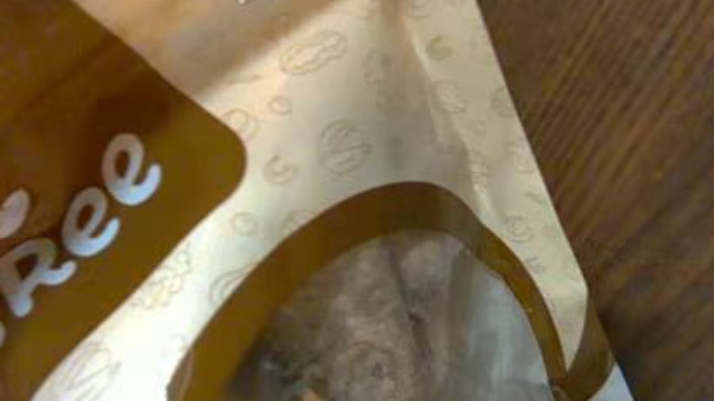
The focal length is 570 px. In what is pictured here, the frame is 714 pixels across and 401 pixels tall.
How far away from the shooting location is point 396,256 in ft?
0.26

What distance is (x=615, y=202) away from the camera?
10.1 cm

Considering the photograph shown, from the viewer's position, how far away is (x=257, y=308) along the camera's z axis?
66 millimetres

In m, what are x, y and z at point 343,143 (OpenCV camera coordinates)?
(-0.002, -0.007, 0.074)

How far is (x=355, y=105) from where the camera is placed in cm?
7.8

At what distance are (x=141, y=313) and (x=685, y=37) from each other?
9.3 cm

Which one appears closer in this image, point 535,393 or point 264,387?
point 264,387

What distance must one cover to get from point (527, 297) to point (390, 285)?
0.03 metres

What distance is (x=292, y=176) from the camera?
0.07m

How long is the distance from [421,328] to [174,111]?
0.150 ft

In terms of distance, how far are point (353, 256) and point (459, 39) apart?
0.04 meters

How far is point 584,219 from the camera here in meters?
0.10

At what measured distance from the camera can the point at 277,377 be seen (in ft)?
0.23

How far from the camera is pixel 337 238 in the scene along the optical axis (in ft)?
0.24

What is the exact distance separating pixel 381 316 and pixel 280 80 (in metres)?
0.03

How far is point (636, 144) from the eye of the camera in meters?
0.10

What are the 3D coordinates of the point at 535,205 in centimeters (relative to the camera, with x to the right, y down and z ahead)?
(3.1, 0.1, 9.5)

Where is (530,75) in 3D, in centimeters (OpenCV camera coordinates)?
(3.0, -2.2, 9.5)

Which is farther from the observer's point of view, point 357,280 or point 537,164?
point 537,164

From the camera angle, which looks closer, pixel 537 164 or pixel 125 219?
pixel 125 219
